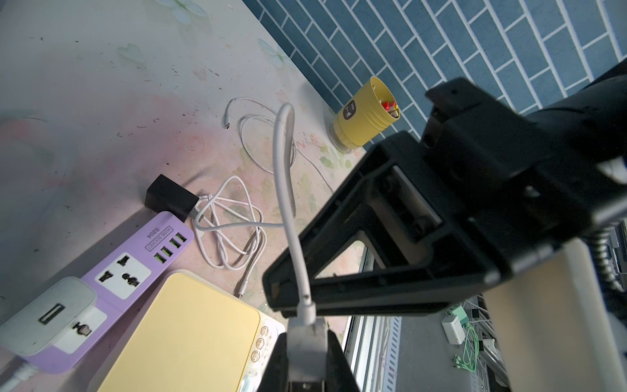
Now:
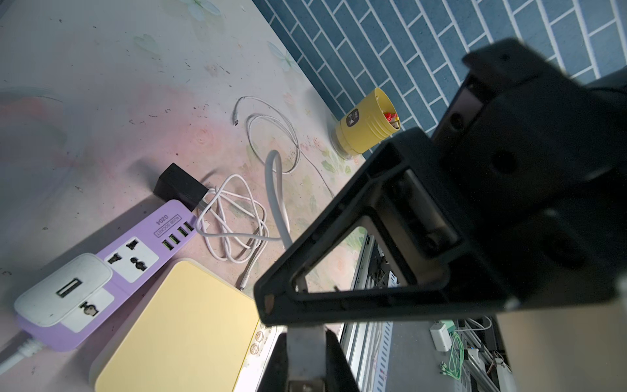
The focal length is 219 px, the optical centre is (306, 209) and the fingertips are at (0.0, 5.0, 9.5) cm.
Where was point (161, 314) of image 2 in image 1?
[156, 327]
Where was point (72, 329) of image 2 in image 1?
[65, 351]
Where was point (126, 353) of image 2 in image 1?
[122, 369]
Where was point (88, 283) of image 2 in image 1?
[72, 307]
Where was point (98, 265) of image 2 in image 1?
[81, 288]
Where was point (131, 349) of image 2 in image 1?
[126, 365]
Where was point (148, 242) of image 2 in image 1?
[139, 256]
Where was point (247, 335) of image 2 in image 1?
[247, 343]
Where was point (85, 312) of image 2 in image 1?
[78, 332]
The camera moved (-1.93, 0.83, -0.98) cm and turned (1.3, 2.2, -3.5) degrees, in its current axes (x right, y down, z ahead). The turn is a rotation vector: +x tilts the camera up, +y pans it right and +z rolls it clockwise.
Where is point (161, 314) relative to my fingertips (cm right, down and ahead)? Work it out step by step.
In image 1: (156, 327)
Lens distortion: small
Corrected for the turn = (156, 327) rotated by (-1.3, -2.2, 3.5) degrees = (134, 327)
Parallax in x = 134 - 161 = -27 px
Pixels from centre = 134 - 306 = -172 px
Depth = (focal length × move right - pixels from centre × move ahead) / parallax = (219 × (-1.93) - (-172) × (-0.98)) / (-27) = (-422.67 - 168.56) / (-27) = -591.23 / (-27) = 21.9 cm
Right of the camera ≈ -14.5 cm
Down from the camera ≈ 9.7 cm
From the fingertips = (right, down, depth) - fingertips = (-14.5, 9.7, 21.9) - (0.0, 5.0, 9.5) = (-14.5, 4.7, 12.4) cm
Is that point where the fingertips would close? no
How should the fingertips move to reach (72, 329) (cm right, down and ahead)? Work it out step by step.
In image 1: (65, 351)
Lens distortion: small
Corrected for the turn = (65, 351) rotated by (-1.3, -2.2, 3.5) degrees = (33, 349)
Parallax in x = 33 - 72 = -39 px
Pixels from centre = 33 - 306 = -273 px
Depth = (focal length × move right - pixels from centre × move ahead) / parallax = (219 × (-1.93) - (-273) × (-0.98)) / (-39) = (-422.67 - 267.54) / (-39) = -690.21 / (-39) = 17.7 cm
Right of the camera ≈ -19.0 cm
Down from the camera ≈ 9.0 cm
From the fingertips = (right, down, depth) - fingertips = (-19.0, 9.0, 17.7) - (0.0, 5.0, 9.5) = (-19.0, 4.0, 8.2) cm
Is that point where the fingertips would close? no
